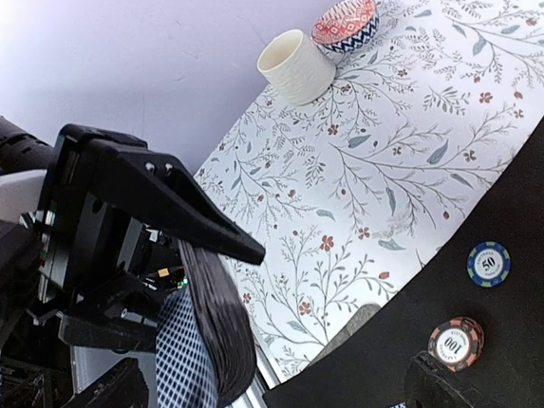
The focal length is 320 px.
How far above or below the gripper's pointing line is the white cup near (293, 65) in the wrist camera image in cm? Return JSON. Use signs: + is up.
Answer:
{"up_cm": 9.3}
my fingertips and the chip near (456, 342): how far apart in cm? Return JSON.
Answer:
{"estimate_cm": 18.0}
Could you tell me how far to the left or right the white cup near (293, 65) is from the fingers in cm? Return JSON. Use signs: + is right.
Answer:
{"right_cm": 3.2}
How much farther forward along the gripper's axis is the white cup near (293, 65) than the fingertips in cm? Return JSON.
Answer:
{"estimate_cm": 41.3}
